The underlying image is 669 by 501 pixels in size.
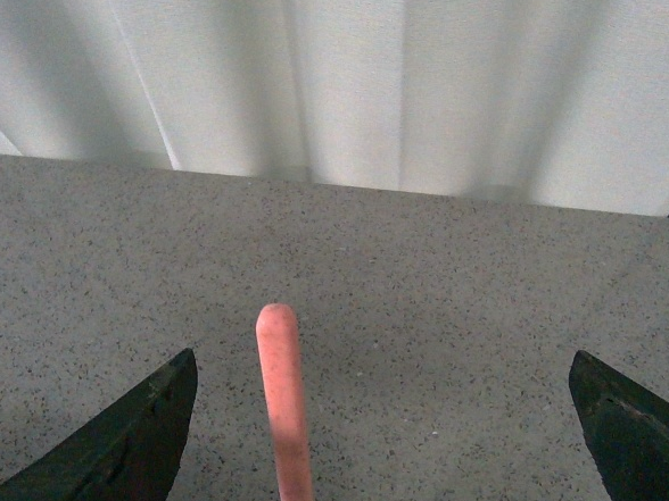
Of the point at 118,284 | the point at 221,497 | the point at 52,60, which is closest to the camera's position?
the point at 221,497

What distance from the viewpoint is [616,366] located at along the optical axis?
28.4cm

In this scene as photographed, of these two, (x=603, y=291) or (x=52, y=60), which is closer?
(x=603, y=291)

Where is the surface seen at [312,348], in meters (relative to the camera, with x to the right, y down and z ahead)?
(-0.015, 0.066, 0.302)

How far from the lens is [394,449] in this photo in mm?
258

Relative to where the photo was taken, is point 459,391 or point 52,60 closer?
point 459,391

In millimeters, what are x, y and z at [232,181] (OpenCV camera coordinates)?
(-93, -63, 416)

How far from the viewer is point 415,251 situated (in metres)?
0.351

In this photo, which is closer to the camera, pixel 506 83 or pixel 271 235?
pixel 506 83

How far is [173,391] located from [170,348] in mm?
238

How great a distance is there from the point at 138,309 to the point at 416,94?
0.255 metres

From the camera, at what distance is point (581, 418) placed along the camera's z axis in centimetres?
9.3

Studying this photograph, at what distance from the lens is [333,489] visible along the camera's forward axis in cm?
24.6

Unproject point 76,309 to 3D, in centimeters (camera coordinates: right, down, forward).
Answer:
(-19.1, 4.4, 33.4)

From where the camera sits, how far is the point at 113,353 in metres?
0.308

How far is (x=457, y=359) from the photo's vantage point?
29.2 centimetres

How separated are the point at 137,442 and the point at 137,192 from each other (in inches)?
14.87

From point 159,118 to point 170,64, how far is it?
6.0cm

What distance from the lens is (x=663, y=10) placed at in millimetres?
257

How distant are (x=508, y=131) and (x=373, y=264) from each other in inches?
5.97

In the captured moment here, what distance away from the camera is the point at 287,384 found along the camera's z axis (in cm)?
8.8

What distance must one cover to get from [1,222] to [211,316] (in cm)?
23.0

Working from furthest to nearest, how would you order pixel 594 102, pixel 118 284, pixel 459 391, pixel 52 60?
pixel 52 60 → pixel 118 284 → pixel 594 102 → pixel 459 391
